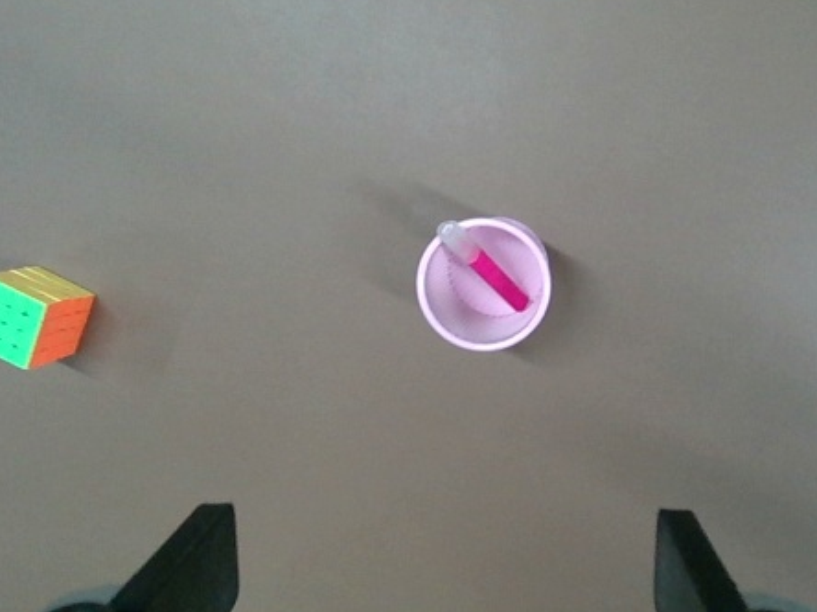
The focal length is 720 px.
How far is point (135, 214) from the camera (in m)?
0.600
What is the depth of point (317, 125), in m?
0.573
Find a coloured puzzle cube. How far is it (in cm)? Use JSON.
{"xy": [28, 317], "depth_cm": 56.0}
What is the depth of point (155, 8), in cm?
57.4
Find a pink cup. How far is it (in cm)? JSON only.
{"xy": [448, 320], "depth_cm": 50.9}
